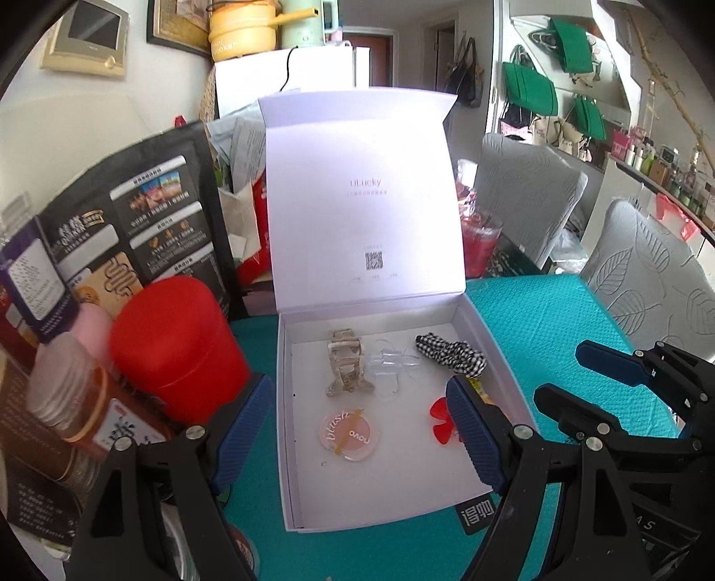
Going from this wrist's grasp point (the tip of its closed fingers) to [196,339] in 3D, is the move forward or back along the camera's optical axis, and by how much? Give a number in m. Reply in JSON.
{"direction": "forward", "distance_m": 0.033}

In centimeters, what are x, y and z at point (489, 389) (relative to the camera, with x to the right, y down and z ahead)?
(14.5, 9.5, 26.3)

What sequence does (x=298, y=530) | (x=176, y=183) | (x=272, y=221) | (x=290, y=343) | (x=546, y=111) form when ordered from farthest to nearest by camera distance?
(x=546, y=111)
(x=290, y=343)
(x=272, y=221)
(x=176, y=183)
(x=298, y=530)

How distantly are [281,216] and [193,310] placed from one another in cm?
15.1

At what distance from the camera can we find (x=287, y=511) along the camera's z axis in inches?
5.92

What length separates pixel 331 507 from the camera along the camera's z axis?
0.632 feet

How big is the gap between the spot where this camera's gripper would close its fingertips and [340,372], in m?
0.122

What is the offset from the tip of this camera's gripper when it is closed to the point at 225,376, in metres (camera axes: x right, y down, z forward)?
(-0.103, 0.024, 0.064)

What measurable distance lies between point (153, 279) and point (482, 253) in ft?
1.416

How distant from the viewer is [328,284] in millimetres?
293

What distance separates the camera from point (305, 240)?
0.933 ft

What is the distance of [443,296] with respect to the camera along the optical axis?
31.3cm

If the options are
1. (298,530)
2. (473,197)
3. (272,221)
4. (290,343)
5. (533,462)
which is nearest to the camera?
(533,462)

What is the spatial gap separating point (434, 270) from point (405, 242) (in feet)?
0.155

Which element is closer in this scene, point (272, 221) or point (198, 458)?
point (198, 458)

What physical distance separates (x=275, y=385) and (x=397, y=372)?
13.6 centimetres

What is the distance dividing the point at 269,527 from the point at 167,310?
0.669 ft

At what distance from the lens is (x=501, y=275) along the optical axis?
44.5 centimetres

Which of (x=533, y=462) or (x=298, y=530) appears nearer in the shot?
(x=533, y=462)

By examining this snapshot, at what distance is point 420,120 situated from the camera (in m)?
0.281

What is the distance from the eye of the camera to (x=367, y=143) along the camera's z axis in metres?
0.279

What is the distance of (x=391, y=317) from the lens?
32.2 centimetres

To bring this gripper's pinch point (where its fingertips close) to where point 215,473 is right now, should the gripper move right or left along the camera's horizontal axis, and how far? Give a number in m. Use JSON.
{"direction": "left", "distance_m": 0.039}

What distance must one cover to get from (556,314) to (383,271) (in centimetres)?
29.4

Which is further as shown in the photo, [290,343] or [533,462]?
[290,343]

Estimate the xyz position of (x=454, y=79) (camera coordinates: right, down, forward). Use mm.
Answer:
(755, -1711, 1489)

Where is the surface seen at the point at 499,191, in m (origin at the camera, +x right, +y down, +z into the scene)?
(0.476, -0.366, 0.767)
